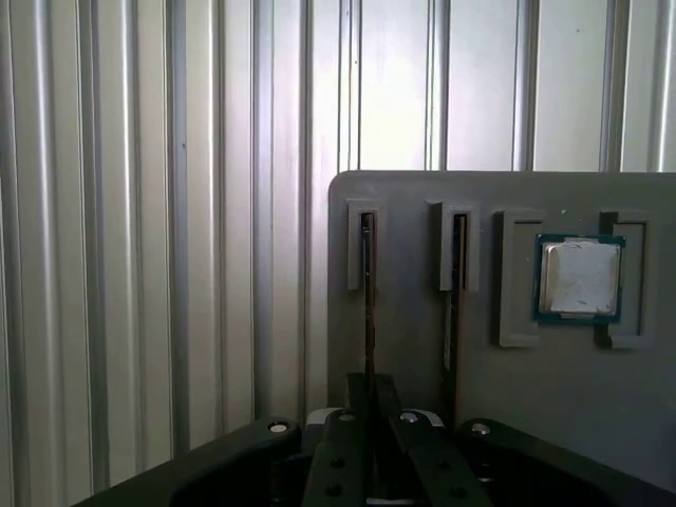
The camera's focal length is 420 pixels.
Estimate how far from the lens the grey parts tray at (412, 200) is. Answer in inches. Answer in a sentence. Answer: It's roughly 7 inches from the lens.
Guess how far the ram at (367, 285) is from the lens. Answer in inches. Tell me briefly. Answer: Around 7 inches.
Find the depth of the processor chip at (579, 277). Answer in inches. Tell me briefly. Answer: 7 inches from the camera.
